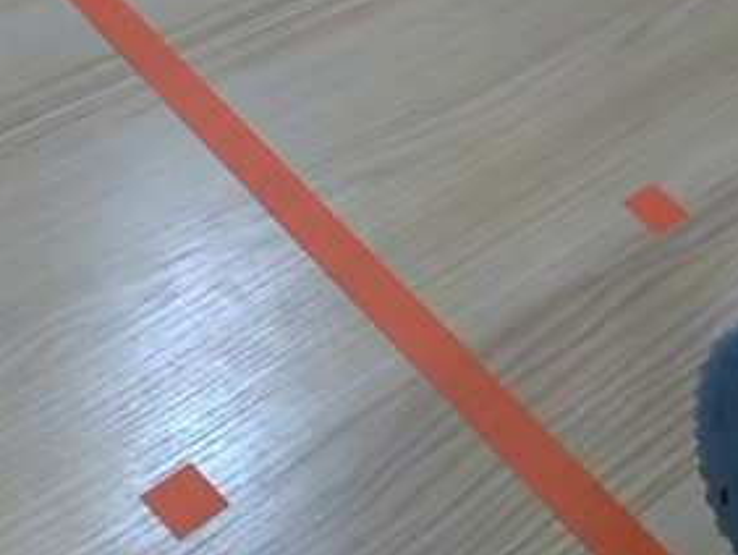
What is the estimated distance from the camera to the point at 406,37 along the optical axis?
0.460 metres

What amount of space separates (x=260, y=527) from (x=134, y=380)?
67 mm

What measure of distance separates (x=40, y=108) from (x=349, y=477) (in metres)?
0.201

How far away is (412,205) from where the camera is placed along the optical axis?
40.1 cm

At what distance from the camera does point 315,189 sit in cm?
40.1

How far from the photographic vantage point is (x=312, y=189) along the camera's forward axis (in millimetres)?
400

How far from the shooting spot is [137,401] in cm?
33.5

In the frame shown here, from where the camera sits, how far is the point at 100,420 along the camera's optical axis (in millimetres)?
329

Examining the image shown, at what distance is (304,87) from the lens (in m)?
0.434

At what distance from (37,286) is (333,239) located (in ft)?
0.359

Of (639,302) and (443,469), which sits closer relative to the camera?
(443,469)

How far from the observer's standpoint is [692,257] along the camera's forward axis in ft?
1.315

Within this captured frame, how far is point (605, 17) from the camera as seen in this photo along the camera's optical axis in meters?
0.482

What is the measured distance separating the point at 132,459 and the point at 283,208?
11.9 centimetres

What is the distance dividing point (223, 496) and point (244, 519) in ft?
0.033

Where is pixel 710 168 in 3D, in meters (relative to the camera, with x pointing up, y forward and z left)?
(0.043, 0.431, -0.135)

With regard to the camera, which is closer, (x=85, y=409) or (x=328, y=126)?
(x=85, y=409)

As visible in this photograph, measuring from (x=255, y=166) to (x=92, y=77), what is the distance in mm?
84

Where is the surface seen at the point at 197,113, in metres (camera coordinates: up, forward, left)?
(0.066, 0.417, 0.070)

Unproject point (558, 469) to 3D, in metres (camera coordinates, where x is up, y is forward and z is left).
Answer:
(-0.063, 0.339, -0.061)

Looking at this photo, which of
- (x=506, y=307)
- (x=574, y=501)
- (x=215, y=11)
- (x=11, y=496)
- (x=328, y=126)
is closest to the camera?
(x=11, y=496)

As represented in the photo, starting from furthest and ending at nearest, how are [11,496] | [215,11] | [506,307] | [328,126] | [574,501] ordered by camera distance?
[215,11], [328,126], [506,307], [574,501], [11,496]

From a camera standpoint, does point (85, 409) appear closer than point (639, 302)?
Yes
